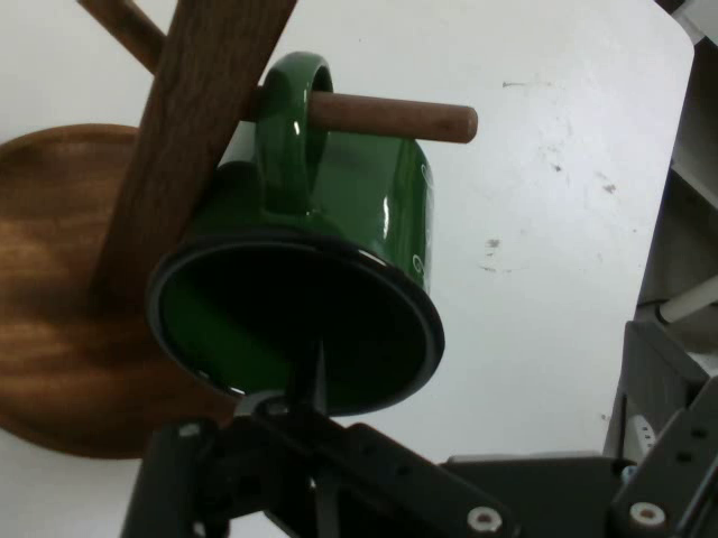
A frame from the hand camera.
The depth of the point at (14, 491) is 23.6 centimetres.
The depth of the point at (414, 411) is 32.8 centimetres.
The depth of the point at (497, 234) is 40.8 centimetres.
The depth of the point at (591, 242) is 44.5 centimetres.
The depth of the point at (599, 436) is 37.7 centimetres.
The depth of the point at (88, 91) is 31.6 centimetres.
